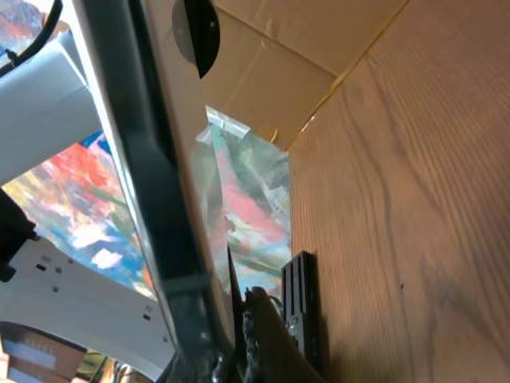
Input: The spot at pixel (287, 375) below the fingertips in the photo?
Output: Yes.
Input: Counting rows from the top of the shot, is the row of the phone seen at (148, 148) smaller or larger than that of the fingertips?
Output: Smaller.
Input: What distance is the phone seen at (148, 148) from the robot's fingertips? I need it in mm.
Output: Around 60 mm.
